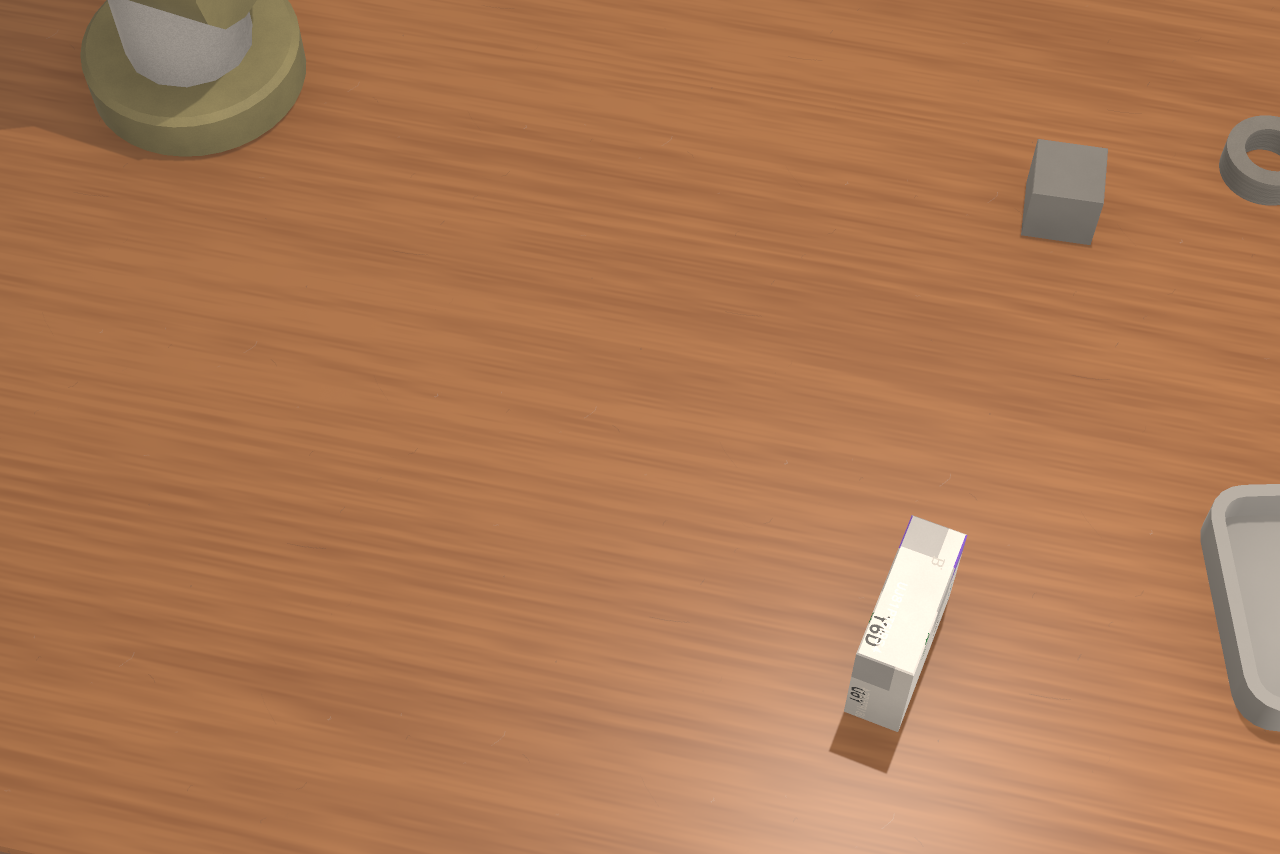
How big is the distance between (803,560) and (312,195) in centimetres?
37.3

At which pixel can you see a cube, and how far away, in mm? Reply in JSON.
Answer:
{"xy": [1064, 191], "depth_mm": 1115}

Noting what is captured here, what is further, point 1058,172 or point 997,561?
point 1058,172

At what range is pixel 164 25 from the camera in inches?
44.10

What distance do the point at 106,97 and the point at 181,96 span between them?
0.045 metres

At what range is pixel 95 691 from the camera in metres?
1.000

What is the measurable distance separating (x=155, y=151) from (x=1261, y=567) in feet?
2.225

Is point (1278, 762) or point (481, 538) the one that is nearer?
point (1278, 762)

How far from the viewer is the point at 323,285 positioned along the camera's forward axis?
3.715 ft

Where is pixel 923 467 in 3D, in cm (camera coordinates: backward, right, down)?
(-106.7, 15.4, 2.2)

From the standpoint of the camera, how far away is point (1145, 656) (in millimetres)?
1008

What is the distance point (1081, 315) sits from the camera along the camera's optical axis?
1.119 m

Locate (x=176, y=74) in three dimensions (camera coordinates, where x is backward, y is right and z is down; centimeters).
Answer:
(-115.6, -27.3, -20.8)

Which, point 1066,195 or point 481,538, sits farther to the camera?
point 1066,195

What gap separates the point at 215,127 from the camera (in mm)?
1160

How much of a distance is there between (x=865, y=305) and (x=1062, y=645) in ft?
0.759

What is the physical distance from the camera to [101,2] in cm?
124.8

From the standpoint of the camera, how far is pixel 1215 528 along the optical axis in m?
1.020
